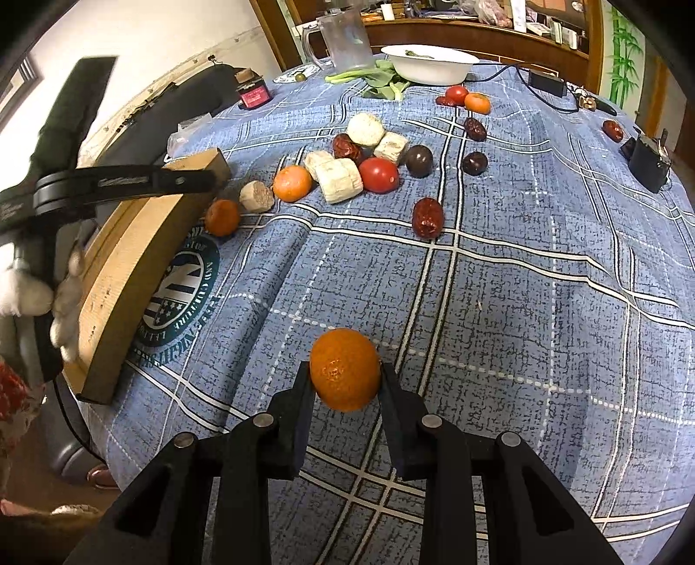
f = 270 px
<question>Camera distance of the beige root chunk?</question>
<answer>21.6 cm</answer>
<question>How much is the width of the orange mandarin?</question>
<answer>2.8 cm</answer>
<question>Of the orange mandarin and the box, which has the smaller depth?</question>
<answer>the orange mandarin</answer>
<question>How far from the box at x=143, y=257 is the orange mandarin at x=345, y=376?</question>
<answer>21.6 cm</answer>
